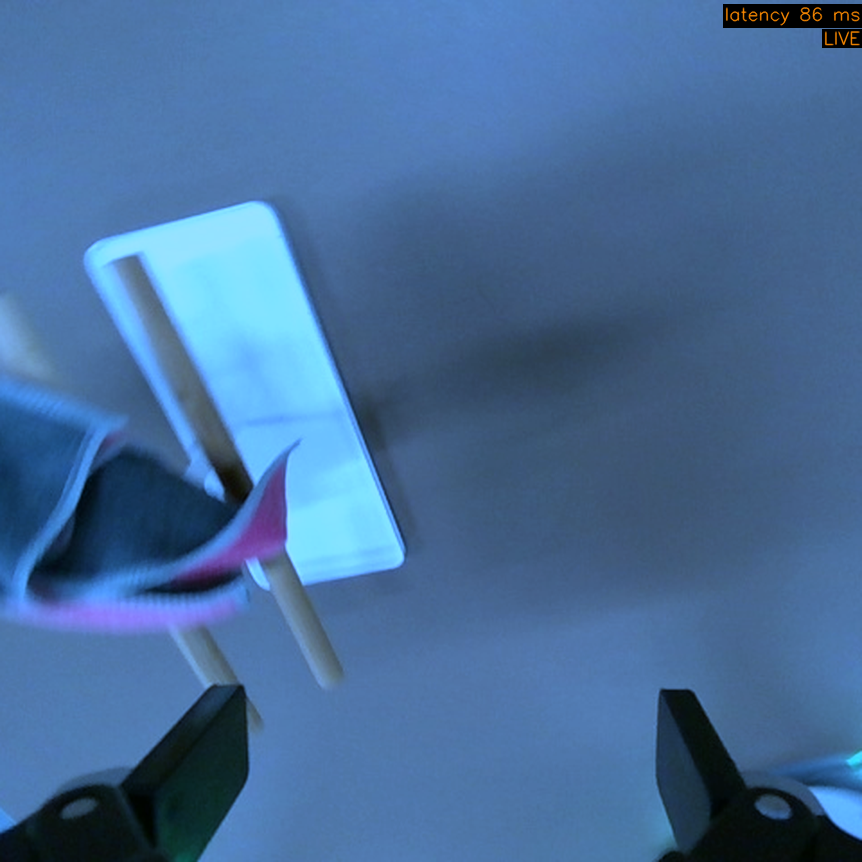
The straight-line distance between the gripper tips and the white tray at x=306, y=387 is 27.8 centimetres.
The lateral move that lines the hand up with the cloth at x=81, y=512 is 14.8 centimetres to the left.
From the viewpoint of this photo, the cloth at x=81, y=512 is 26.2 centimetres away.
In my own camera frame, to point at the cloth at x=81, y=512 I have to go up.
